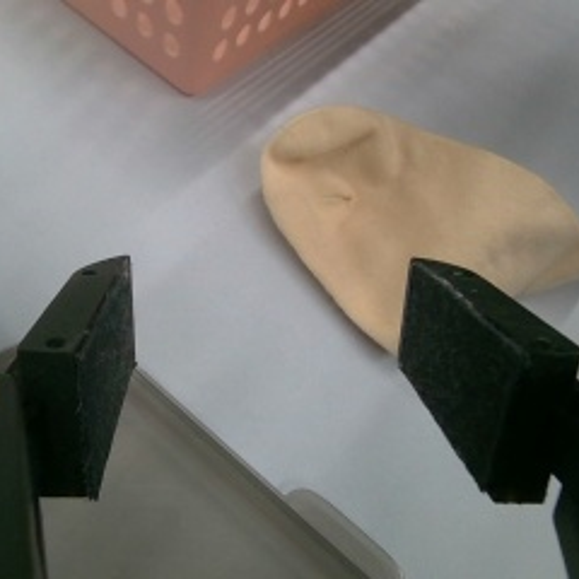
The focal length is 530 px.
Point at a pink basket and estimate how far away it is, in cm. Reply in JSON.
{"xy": [196, 39], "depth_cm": 20.4}
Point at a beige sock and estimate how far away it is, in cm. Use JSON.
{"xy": [384, 194], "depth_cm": 21.0}
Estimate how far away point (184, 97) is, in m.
0.233
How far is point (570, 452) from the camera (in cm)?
7.2
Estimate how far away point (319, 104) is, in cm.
24.5
